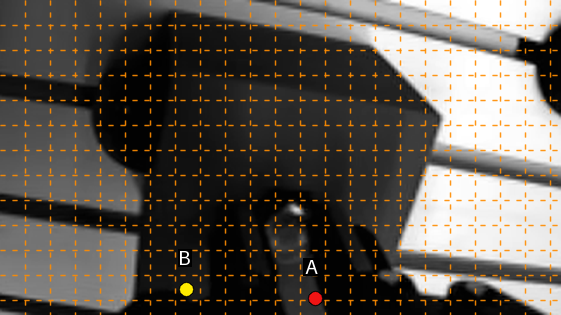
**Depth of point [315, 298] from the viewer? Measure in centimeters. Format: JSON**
{"answer_cm": 18.6}

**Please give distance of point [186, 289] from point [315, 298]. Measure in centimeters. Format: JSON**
{"answer_cm": 3.7}

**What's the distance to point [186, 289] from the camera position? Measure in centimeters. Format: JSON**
{"answer_cm": 18.8}

